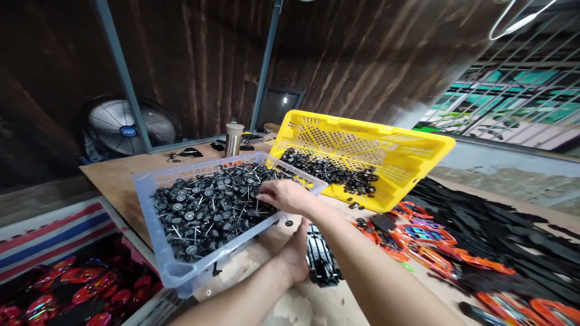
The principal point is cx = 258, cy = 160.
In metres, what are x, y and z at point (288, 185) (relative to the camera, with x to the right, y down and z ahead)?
(0.054, 0.060, 0.257)

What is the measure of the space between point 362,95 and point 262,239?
6.954 feet

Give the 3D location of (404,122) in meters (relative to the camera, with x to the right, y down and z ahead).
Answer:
(1.585, -0.552, 1.533)

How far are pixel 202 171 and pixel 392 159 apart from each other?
707mm

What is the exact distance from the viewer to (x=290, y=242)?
0.273 m

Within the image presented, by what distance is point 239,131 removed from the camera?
1.969 feet

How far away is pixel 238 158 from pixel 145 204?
0.314m

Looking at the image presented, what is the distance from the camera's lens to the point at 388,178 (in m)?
0.527

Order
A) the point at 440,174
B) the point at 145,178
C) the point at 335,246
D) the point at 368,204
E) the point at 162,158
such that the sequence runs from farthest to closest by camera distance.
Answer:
1. the point at 440,174
2. the point at 162,158
3. the point at 368,204
4. the point at 145,178
5. the point at 335,246

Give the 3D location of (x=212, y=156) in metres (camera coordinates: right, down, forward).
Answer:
(-0.241, -0.032, 0.733)

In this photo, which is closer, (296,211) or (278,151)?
(296,211)

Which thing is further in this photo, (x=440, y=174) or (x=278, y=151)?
(x=440, y=174)

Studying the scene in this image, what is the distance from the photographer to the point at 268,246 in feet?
1.079

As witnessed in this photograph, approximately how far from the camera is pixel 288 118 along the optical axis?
0.529 meters

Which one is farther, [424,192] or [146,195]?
[424,192]

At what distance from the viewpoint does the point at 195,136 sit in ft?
5.418

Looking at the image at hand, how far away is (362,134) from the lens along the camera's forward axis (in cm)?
58.5

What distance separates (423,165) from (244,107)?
2.060 meters

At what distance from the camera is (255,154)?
0.554m

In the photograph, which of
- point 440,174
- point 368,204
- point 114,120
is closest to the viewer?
point 368,204

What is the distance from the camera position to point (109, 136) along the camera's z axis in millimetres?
819

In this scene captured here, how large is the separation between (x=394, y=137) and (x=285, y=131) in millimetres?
368

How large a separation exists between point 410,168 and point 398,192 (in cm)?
11.0
